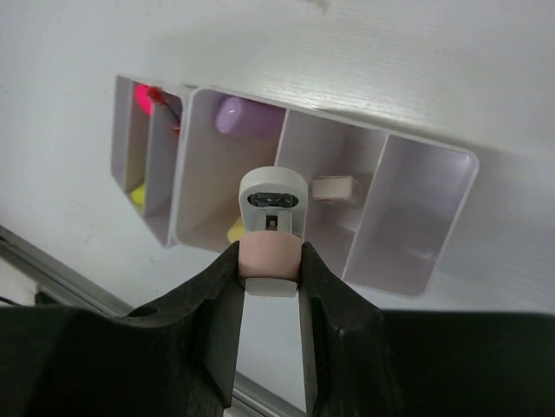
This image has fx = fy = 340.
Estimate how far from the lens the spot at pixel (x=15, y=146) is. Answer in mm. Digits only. 525
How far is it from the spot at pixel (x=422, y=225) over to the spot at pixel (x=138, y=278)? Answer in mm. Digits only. 357
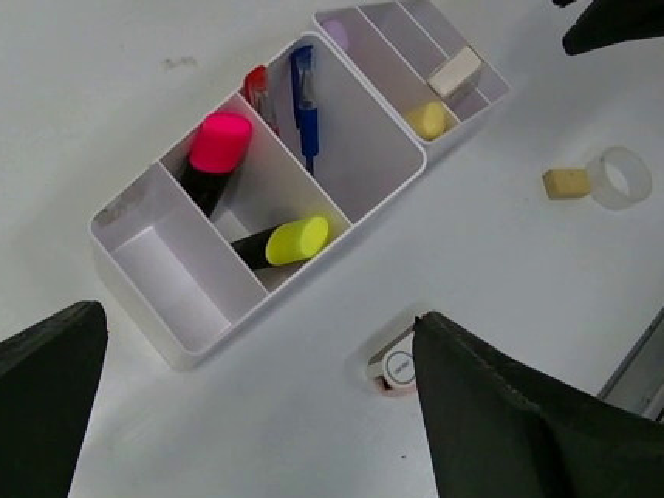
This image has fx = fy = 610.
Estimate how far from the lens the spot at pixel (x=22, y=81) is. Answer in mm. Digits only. 396
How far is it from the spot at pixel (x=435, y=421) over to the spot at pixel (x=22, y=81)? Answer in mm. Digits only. 384
